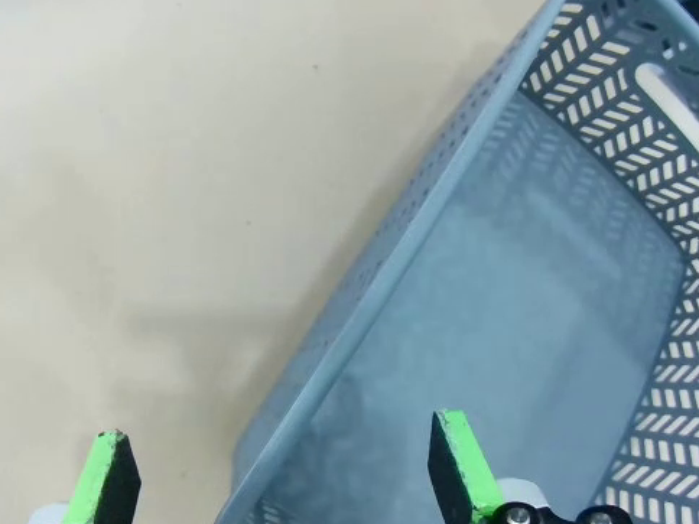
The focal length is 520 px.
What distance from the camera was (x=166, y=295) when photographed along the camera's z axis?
0.238 meters

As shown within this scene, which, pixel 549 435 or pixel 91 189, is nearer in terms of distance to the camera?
pixel 91 189

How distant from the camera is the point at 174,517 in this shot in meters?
0.219

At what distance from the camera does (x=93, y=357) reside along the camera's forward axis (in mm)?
223

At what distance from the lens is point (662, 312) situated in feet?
1.037

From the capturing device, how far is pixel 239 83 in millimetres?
268

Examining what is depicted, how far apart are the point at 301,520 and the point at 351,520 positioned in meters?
0.026

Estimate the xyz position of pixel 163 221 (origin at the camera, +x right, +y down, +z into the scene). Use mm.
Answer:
(-90, -21, 244)

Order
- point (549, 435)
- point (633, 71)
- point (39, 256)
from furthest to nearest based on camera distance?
point (549, 435) → point (633, 71) → point (39, 256)

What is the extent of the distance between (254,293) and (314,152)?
81mm

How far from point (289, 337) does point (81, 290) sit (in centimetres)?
10.4

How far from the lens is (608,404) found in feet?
0.954

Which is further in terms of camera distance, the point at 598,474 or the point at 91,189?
the point at 598,474

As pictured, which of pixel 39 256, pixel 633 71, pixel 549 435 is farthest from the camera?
pixel 549 435

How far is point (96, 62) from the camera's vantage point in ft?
0.816

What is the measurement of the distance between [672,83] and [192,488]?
1.108 feet

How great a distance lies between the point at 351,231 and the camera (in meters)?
0.269

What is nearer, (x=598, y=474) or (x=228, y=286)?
(x=228, y=286)

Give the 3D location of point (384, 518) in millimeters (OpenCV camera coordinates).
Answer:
(20, 129, 242)

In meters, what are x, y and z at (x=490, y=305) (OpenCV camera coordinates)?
(0.077, 0.023, 0.278)

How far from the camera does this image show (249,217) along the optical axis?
25.6 cm

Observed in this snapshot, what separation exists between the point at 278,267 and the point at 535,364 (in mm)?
152

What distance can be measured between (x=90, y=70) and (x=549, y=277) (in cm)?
28.2
